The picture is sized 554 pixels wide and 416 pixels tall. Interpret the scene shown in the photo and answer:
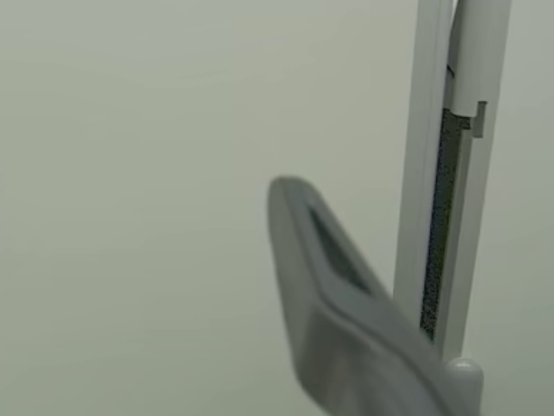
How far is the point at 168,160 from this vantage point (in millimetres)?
642

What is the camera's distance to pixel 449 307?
73.4 centimetres

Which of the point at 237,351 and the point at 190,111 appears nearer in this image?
the point at 190,111

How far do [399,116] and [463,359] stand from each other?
0.26m

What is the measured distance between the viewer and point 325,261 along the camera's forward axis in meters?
0.09

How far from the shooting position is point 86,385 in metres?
0.71

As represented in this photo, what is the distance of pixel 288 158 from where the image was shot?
0.66 metres

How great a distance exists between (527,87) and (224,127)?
10.60 inches

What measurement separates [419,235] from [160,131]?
26.6 cm

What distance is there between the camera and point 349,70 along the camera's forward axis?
0.64m

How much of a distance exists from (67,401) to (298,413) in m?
0.24

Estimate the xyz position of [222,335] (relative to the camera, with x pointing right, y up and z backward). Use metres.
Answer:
(-0.057, -0.128, -0.712)

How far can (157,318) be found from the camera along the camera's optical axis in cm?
69.6

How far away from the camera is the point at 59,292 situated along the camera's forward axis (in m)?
0.67

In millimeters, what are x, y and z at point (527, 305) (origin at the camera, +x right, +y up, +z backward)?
(237, -93, -741)

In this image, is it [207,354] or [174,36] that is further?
[207,354]

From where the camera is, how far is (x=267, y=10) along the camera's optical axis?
608 millimetres

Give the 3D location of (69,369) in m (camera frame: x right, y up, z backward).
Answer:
(-0.214, -0.168, -0.704)

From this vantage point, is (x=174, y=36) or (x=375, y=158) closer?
(x=174, y=36)

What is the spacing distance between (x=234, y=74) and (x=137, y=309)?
0.826 feet

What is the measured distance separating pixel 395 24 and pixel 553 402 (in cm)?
42.6
